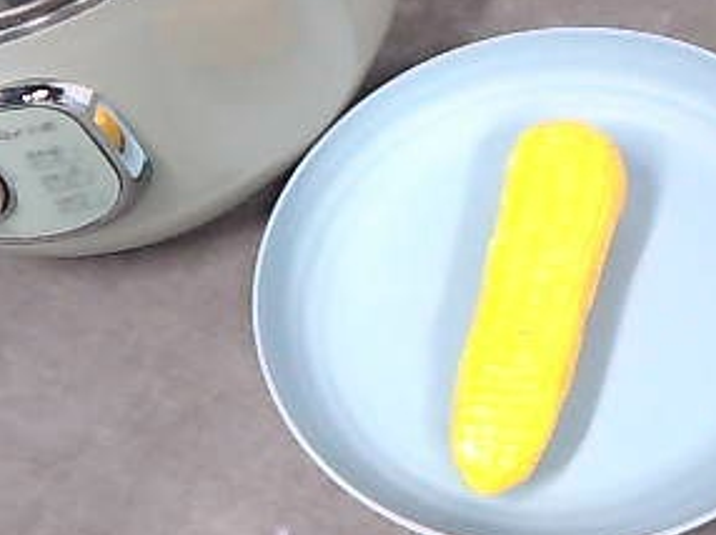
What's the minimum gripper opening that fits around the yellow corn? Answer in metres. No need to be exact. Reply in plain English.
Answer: The yellow corn: about 0.03m.
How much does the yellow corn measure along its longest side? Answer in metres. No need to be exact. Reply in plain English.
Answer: It's 0.13m long.
